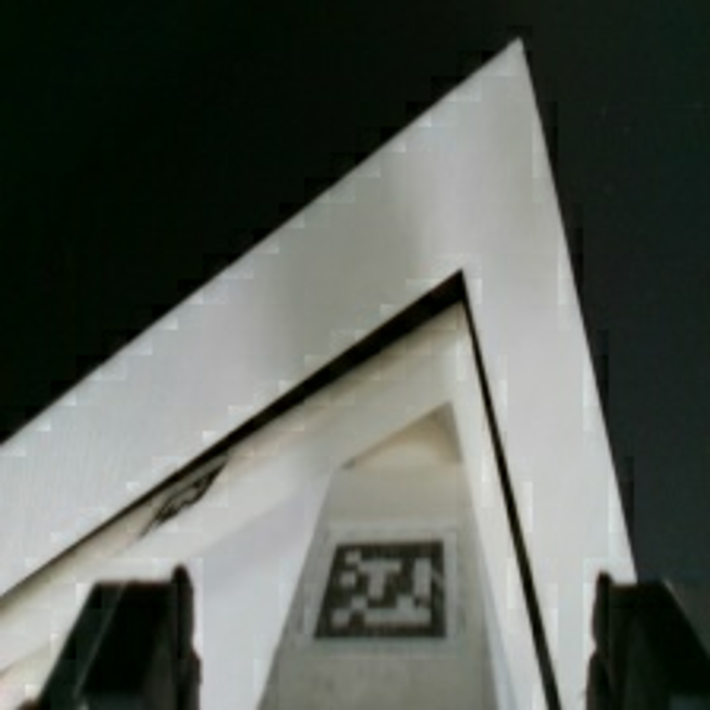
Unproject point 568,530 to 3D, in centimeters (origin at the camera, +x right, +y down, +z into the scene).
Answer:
(4.6, 2.2, 11.0)

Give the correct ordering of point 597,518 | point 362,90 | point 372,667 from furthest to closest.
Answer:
point 362,90 → point 597,518 → point 372,667

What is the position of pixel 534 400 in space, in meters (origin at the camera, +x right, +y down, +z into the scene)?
(0.038, 0.006, 0.109)

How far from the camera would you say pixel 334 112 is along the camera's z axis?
0.444ft

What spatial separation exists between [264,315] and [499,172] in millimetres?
55

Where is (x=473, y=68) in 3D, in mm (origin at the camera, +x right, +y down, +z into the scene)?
(29, -41, 129)

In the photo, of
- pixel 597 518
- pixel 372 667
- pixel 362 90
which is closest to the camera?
pixel 372 667

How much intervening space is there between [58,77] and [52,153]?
0.013 metres

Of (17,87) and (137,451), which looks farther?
(17,87)

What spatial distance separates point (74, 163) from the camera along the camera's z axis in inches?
5.80

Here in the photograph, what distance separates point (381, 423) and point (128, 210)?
0.282 feet

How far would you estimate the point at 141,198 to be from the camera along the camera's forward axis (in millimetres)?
146

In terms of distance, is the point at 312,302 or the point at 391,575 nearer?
the point at 391,575

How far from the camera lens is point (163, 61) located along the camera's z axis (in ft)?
0.462

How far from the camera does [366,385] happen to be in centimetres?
11.7

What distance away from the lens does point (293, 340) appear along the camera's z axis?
115mm

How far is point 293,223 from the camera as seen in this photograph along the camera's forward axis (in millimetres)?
113

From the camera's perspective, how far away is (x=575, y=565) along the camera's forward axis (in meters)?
0.111

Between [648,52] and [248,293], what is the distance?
10.3 centimetres

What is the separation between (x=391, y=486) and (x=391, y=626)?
32 millimetres

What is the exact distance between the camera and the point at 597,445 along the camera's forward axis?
107 millimetres

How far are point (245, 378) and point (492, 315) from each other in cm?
5.7

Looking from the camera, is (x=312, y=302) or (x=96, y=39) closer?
(x=312, y=302)
